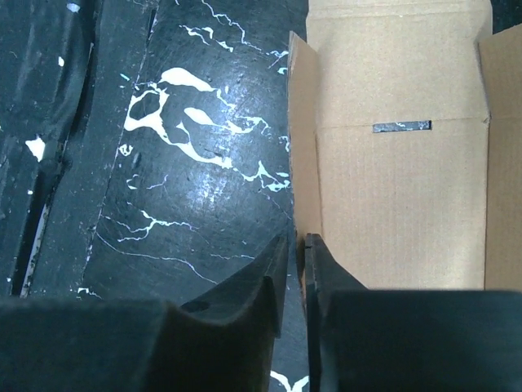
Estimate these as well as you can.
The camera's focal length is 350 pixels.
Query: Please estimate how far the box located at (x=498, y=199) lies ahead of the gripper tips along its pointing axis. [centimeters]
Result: about 3.0 centimeters
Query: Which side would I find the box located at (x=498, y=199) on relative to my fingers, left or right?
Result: right
